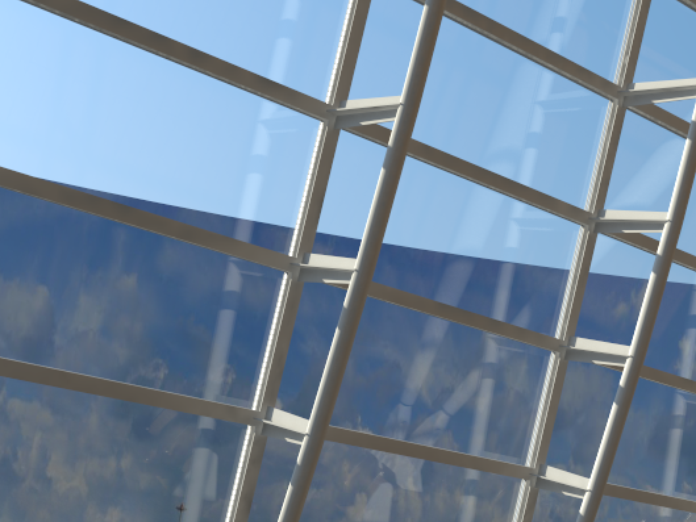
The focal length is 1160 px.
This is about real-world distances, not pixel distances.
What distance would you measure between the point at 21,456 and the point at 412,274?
3188 mm

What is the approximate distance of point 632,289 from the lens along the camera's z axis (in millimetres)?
10256

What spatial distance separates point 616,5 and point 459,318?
10.2 ft

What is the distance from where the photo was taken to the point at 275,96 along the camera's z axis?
8176 mm

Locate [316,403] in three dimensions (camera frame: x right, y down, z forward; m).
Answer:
(-0.21, 0.93, 7.59)

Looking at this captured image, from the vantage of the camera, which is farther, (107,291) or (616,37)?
(616,37)

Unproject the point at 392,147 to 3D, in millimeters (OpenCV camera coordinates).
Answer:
(296, -727, 7632)

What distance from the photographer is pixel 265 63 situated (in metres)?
8.21

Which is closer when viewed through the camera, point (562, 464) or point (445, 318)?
point (445, 318)

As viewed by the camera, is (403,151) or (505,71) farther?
(505,71)

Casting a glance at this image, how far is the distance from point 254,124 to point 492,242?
7.52ft

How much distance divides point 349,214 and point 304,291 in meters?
0.67

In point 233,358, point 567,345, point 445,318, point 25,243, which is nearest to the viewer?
point 25,243

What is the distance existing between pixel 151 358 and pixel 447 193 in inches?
107

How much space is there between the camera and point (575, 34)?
32.0ft

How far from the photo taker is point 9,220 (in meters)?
7.31

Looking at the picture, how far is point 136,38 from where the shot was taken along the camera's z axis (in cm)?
763

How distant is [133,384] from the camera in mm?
7756

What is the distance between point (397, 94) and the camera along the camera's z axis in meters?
8.81

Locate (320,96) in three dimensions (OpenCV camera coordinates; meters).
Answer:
(-0.19, -1.16, 8.46)

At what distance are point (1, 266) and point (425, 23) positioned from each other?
3.07 meters

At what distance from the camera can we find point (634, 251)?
33.6 feet

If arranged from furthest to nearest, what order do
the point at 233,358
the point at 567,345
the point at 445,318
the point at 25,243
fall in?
1. the point at 567,345
2. the point at 445,318
3. the point at 233,358
4. the point at 25,243
